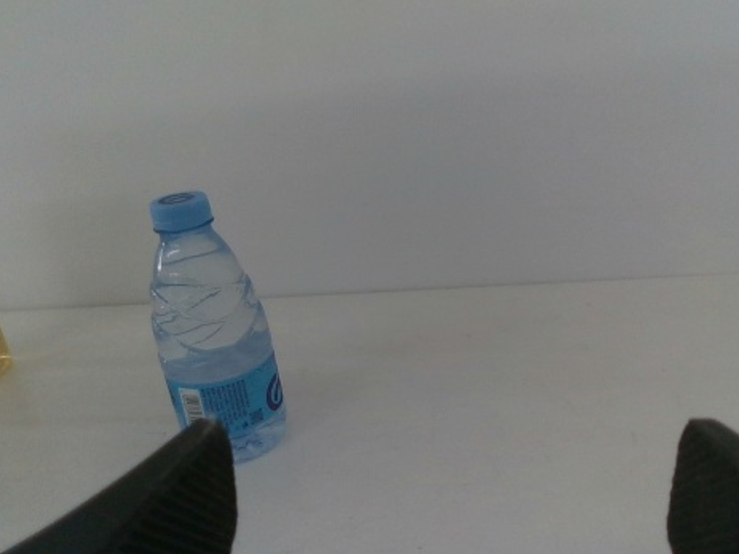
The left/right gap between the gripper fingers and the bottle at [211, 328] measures 4.8 inches left.
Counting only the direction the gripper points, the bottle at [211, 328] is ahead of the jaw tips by 10.7 inches.
